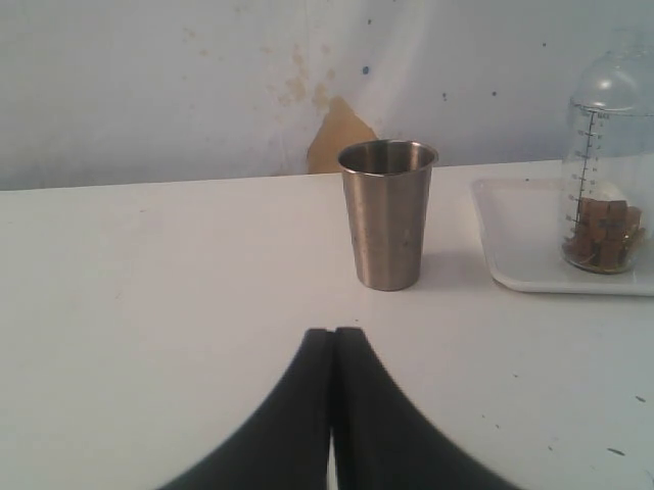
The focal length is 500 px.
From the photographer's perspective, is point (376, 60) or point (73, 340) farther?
point (376, 60)

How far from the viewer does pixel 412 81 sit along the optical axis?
2.363 ft

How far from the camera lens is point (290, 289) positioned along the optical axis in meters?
0.482

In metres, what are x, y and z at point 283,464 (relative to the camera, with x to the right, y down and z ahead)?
(-0.005, 0.031, 0.064)

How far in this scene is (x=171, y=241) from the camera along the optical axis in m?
0.579

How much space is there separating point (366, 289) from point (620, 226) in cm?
23.0

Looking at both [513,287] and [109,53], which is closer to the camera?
[513,287]

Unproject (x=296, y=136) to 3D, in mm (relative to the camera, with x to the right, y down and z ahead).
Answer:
(-43, -131, 760)

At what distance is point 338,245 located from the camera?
1.809 ft

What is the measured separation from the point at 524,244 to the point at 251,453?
0.511 m

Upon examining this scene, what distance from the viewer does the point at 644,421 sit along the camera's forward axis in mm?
328

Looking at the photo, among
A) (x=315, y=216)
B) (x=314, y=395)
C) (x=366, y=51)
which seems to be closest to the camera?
(x=314, y=395)

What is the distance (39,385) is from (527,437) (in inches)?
13.84

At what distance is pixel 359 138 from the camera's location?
76.1cm

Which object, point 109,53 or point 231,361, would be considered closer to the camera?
point 231,361

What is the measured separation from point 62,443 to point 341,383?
324mm

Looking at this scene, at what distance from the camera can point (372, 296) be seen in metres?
0.464

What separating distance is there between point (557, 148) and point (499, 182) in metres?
0.175

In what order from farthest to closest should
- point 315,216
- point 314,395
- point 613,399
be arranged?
point 315,216 → point 613,399 → point 314,395

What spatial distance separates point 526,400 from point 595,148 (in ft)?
0.735

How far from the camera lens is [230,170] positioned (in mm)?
787

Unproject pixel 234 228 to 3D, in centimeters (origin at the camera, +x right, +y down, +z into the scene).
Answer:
(-10.9, 0.7, 60.2)

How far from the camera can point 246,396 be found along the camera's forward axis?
36.5cm
